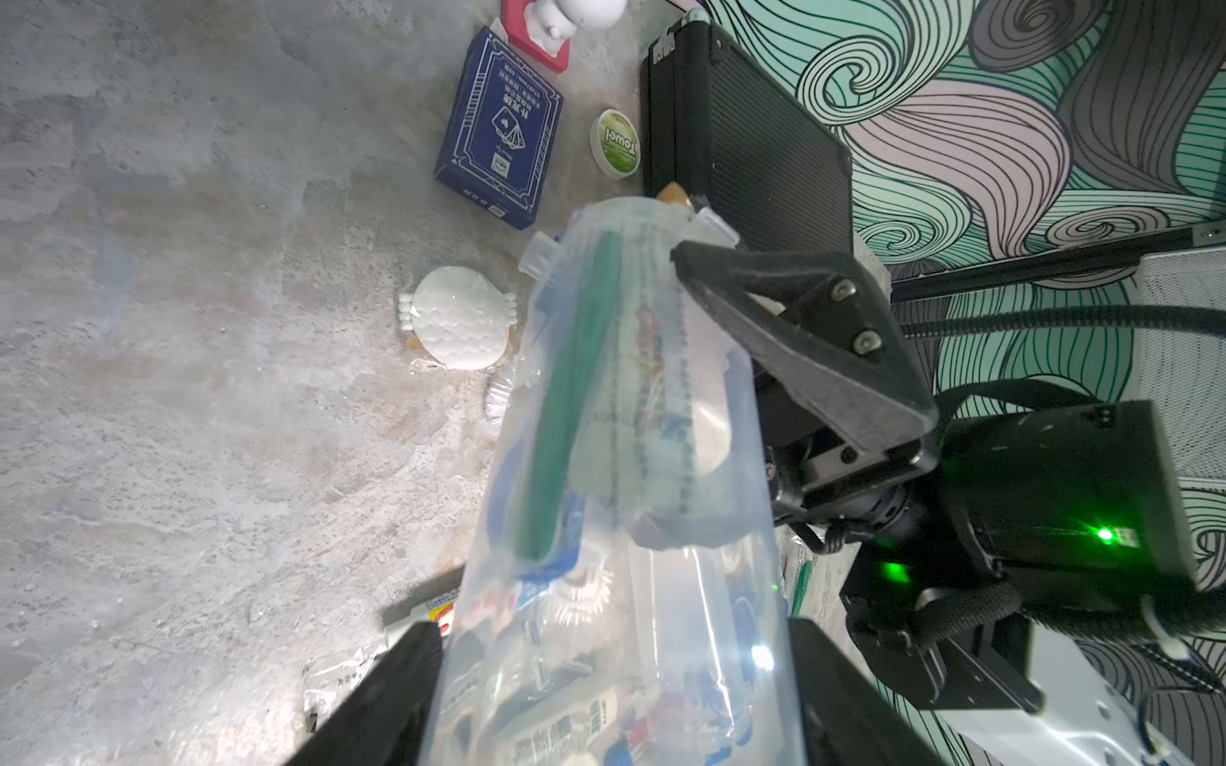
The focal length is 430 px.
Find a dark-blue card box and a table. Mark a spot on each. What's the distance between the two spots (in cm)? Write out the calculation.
Dark-blue card box: at (496, 132), depth ~ 25.7 cm
Table: at (167, 397), depth ~ 18.1 cm
Offset across the image ~ 19.0 cm
Depth offset = 25.7 - 18.1 = 7.6 cm
Straight-line distance = sqrt(offset across the image**2 + depth offset**2) = sqrt(19.0**2 + 7.6**2) = 20.5 cm
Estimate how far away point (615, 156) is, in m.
0.335
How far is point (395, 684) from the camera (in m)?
0.074
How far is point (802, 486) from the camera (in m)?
0.160
